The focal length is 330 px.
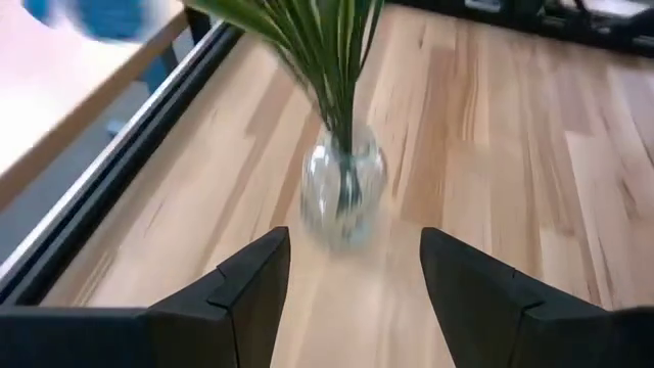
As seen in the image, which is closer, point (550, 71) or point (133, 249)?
point (133, 249)

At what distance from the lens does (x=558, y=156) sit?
1.160 feet

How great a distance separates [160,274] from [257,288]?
218mm

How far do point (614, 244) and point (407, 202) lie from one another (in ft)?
0.629

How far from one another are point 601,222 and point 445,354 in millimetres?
209

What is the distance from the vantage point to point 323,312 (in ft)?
0.803

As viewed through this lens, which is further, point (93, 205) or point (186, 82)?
point (186, 82)

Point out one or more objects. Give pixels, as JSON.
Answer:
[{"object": "clear glass vase", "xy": [343, 189]}]

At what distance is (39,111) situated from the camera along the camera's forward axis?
33.5cm

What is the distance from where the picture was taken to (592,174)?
13.52 inches

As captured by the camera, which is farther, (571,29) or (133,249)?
(571,29)

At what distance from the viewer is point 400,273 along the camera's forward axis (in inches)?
10.48

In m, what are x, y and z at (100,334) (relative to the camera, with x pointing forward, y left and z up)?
(0.034, 0.024, -0.016)

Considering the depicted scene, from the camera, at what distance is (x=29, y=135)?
31.7 centimetres

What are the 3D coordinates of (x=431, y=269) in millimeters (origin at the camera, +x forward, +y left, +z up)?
(96, -30, -24)

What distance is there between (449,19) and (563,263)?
14.95 inches

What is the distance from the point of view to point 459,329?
0.266 ft

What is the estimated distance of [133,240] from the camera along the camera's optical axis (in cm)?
26.3
